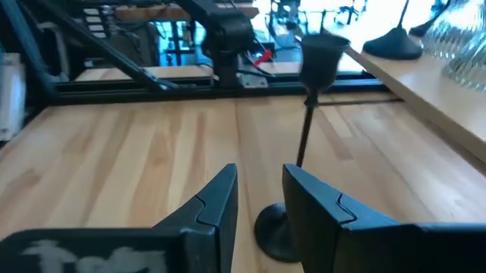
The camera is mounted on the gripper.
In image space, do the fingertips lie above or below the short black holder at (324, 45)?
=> Below
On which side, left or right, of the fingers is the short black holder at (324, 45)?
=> Right
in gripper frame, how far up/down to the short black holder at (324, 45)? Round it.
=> Up 0.05 m
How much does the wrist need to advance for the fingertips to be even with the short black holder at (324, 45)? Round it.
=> About 0.06 m
